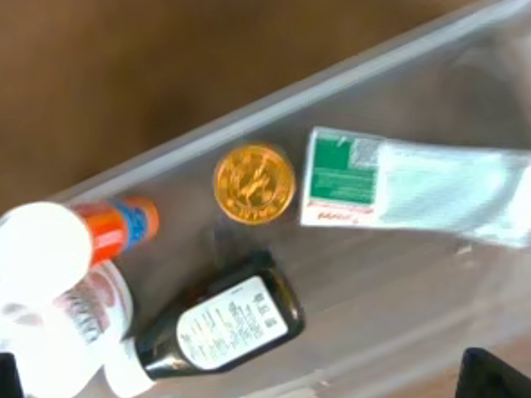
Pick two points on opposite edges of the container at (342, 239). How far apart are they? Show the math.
Actual span ≈ 18.7 cm
Endpoints: (277, 93), (407, 384)
Apparent span = √((407 − 277)² + (384 − 93)²) = 319 px
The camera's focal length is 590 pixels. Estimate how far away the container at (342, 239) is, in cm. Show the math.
Distance = focal length × actual span / apparent span = 590 × 18.7 / 319 = 34.6 cm
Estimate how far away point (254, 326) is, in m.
0.30
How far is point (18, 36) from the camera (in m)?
0.34
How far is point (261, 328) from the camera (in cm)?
30.5
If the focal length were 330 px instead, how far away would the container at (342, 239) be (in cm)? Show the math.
Distance = focal length × actual span / apparent span = 330 × 18.7 / 319 = 19.3 cm
